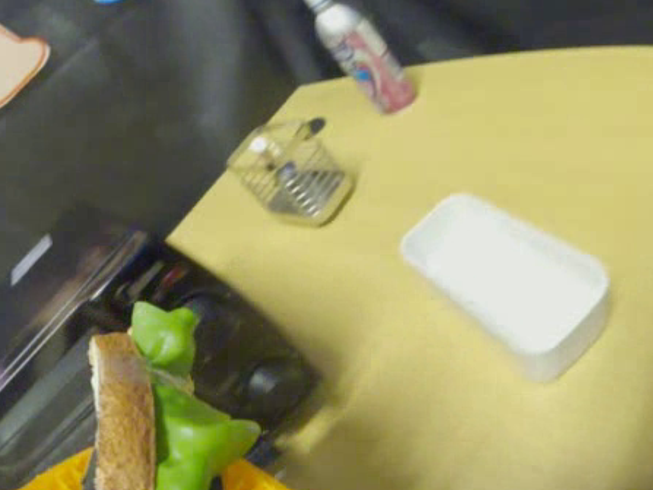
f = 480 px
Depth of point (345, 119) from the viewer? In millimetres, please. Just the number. 683
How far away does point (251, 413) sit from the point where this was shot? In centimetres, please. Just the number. 27
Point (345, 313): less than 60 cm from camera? Yes
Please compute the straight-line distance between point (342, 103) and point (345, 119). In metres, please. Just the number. 0.06
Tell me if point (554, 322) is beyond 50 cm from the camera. No
